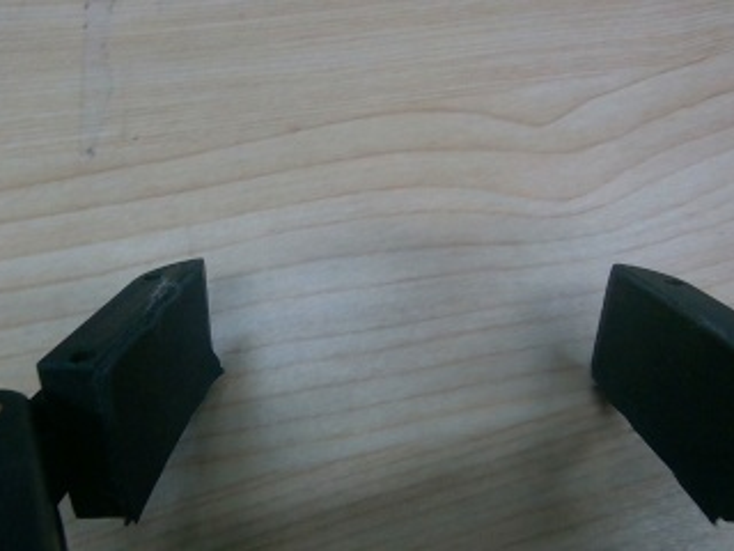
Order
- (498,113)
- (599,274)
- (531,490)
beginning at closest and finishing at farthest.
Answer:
(531,490) → (599,274) → (498,113)

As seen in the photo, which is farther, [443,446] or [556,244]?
[556,244]

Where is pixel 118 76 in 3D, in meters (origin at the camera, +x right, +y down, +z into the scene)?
(-0.071, -0.057, 0.140)

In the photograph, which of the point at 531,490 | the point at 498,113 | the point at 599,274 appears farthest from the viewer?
the point at 498,113

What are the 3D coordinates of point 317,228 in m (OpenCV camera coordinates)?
(-0.012, -0.011, 0.117)

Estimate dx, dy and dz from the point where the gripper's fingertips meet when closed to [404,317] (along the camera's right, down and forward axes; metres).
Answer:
(0.000, 0.003, -0.006)

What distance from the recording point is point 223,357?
0.103 metres

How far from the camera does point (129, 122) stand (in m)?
0.132

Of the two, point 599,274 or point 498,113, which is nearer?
point 599,274

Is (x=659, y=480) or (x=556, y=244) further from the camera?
(x=556, y=244)

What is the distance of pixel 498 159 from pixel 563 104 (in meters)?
0.028

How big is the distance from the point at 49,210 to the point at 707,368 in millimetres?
137

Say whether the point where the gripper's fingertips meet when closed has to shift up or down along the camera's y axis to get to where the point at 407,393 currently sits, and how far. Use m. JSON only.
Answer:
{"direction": "down", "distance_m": 0.017}

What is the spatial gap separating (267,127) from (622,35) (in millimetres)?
109

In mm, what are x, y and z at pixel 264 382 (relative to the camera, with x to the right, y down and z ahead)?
(-21, 22, 100)

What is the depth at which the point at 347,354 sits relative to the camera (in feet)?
0.338

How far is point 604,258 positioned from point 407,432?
0.197ft

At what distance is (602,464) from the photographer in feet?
0.308

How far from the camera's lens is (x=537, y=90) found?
138 mm

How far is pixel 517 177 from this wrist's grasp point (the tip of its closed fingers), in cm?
4.4

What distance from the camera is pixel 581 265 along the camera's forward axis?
11.3 centimetres

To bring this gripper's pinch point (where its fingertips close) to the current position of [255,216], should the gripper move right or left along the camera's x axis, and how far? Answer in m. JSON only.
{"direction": "left", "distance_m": 0.035}

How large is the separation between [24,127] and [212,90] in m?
0.051

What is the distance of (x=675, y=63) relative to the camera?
14.3cm

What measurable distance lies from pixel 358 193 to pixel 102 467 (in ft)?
0.263

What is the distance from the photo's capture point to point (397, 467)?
0.093m

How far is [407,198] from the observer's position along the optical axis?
12.1 cm
